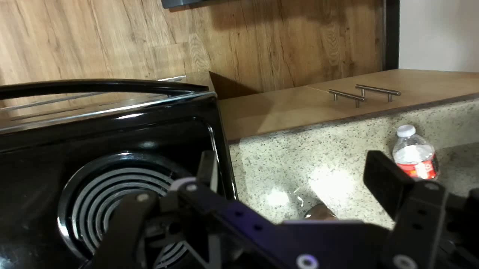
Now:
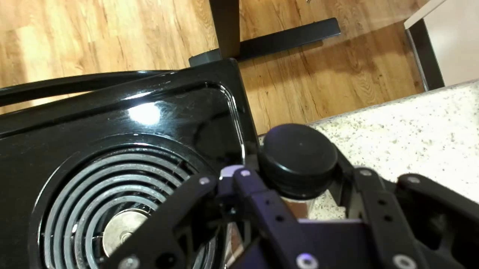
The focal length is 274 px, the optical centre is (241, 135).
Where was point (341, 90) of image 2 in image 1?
[309, 39]
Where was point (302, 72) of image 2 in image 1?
[275, 16]
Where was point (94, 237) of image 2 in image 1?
[109, 221]
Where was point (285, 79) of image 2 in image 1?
[258, 21]
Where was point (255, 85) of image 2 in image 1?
[227, 24]
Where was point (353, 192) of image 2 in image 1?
on the gripper
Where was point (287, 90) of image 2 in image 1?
[259, 33]
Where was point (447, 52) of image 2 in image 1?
[409, 18]
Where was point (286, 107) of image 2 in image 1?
[255, 51]
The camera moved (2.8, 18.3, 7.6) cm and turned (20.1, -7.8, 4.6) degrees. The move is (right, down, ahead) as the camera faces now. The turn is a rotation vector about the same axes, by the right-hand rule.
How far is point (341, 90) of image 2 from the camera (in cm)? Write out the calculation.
Same point in image 1: (309, 39)
Lens distortion: small
Without the rotation = (309, 39) rotated by (-20.1, 7.8, -4.6) degrees = (341, 131)
Shift in y = 131 − 90 = 41 px
Pixels from centre = 131 − 135 = -4 px
Depth = (focal length × move down − pixels from centre × move ahead) / shift = (274 × 18.3 − (-4) × 7.6) / 41 = (5014.2 − (-30.4)) / 41 = 5044.6 / 41 = 123.0 cm
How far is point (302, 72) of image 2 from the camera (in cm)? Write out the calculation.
Same point in image 1: (275, 16)
Lens distortion: small
Without the rotation = (275, 16) rotated by (-20.1, 7.8, -4.6) degrees = (304, 114)
Shift in y = 114 − 72 = 42 px
Pixels from centre = 114 − 135 = -21 px
Depth = (focal length × move down − pixels from centre × move ahead) / shift = (274 × 18.3 − (-21) × 7.6) / 42 = (5014.2 − (-159.6)) / 42 = 5173.8 / 42 = 123.2 cm
